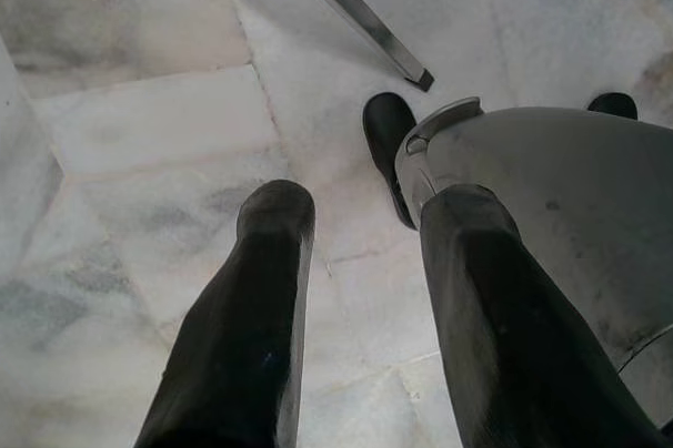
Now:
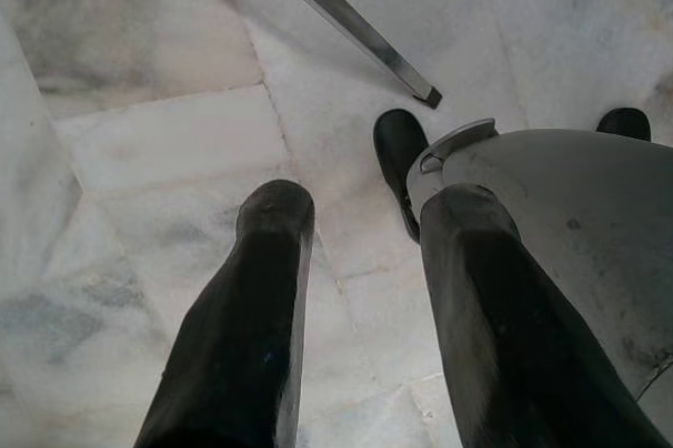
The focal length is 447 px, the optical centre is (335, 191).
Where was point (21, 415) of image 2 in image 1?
[3, 403]
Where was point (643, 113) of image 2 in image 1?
[631, 98]
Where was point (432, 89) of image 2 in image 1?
[424, 71]
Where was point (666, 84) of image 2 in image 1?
[654, 70]
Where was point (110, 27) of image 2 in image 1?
[90, 1]
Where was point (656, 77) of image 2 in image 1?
[645, 62]
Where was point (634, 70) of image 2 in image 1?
[624, 55]
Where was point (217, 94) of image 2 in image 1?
[204, 74]
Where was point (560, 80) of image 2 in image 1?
[551, 64]
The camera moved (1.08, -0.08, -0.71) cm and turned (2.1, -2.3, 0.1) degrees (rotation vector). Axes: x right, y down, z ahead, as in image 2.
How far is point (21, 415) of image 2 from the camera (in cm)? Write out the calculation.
Match in image 1: (3, 403)
Lens distortion: small
Corrected for the turn = (3, 403) rotated by (-2.1, 2.3, -0.1) degrees = (25, 418)
Disparity in x = 25 - 21 = 4 px, too small to triangulate
Depth by eye ≈ 64.5 cm
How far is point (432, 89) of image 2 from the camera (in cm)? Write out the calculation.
Match in image 1: (424, 71)
Lens distortion: small
Corrected for the turn = (424, 71) rotated by (-2.1, 2.3, -0.1) degrees = (442, 87)
Disparity in x = 442 - 432 = 10 px
Pixels from centre = 442 - 335 = 107 px
Depth = (focal length * move right - pixels from centre * move ahead) / disparity = (447 * 1.08 - 107 * (-0.71)) / 10 = (482.76 - (-75.97)) / 10 = 558.73 / 10 = 55.9 cm
